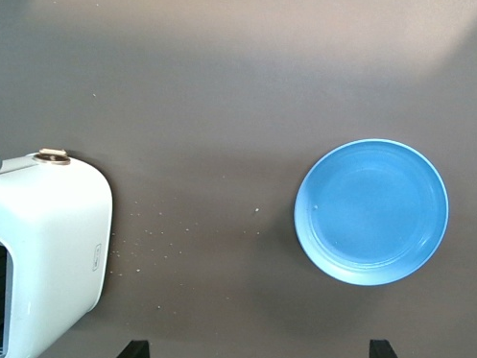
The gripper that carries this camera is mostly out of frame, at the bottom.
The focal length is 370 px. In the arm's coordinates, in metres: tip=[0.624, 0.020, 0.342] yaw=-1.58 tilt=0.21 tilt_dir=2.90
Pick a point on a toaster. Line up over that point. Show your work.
Toaster: at (31, 261)
Going straight down, the gripper lands at: (288, 179)
Offset right in the picture ≈ -0.252 m
Offset up in the picture ≈ -0.046 m
Picture right, in the arm's axes = (cos(yaw), sin(yaw)) = (cos(-1.58), sin(-1.58)) = (-0.009, -1.000)
Picture up, in the arm's axes = (-sin(yaw), cos(yaw)) = (1.000, -0.009)
Move = offset right × picture right + offset up × picture up = -0.252 × (-0.009, -1.000) + (-0.046) × (1.000, -0.009) = (-0.044, 0.252) m
Goal = tip + move = (0.624, 0.020) + (-0.044, 0.252) = (0.580, 0.272) m
Length of the move = √((-0.044)² + 0.252²) = 0.256 m
Lined up before the move (within 0.02 m)? 0.256 ≥ 0.02, so no
